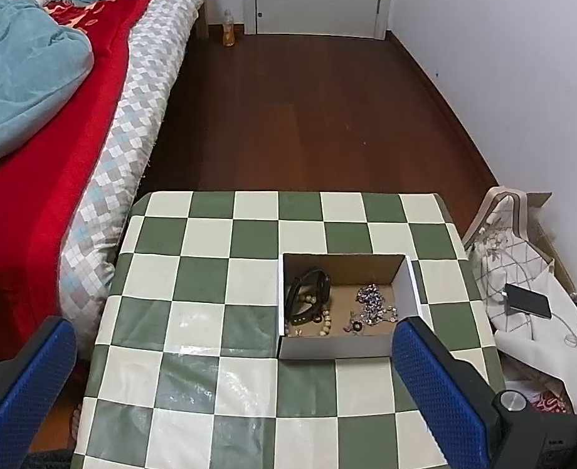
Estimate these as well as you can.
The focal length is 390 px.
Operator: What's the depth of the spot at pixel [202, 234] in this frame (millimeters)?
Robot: 607 mm
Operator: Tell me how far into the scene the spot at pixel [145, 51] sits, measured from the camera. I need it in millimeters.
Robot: 994 mm
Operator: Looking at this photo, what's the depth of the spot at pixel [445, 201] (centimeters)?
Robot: 135.1 cm
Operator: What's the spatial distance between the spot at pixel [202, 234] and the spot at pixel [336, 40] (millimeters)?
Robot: 2114 mm
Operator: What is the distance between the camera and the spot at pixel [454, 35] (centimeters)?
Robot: 148.5 cm
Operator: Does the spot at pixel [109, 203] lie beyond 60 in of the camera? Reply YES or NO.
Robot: NO
